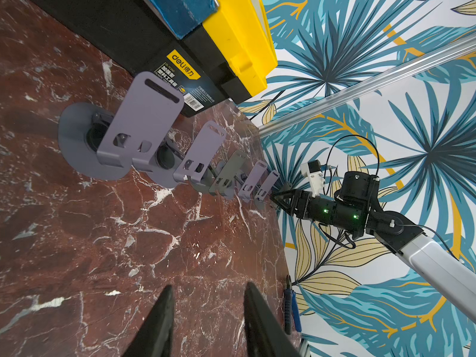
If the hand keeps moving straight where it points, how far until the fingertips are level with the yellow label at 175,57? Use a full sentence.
In the pointing direction, the distance still to close between the jaws and the yellow label at 175,57 is 240 mm.

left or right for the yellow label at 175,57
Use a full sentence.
From the hand's current position, the yellow label at 175,57 is to the left.

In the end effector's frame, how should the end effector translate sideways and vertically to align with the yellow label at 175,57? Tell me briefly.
The gripper should go 45 mm left and 101 mm up.

